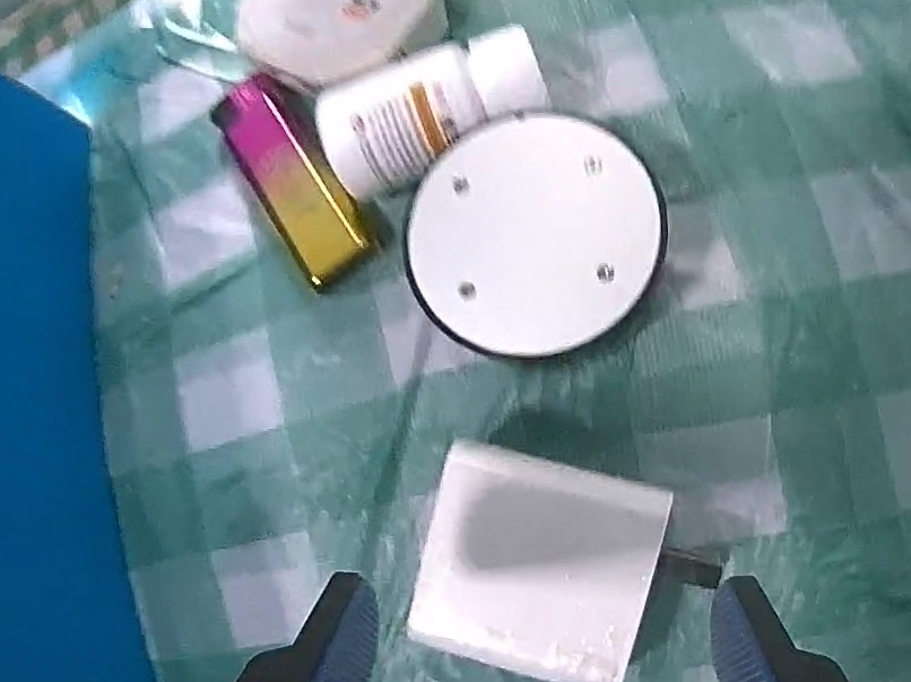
> If a laser pointer's dot moved from the round white disc to the white pill bottle at (385, 125) on a screen displaying this picture, would it travel left or right?
a. left
b. right
a. left
> If this shot were displayed unmirrored, unlike a selfie preview, is the round white disc on the left or right of the white pill bottle at (385, 125)?
a. right
b. left
a. right
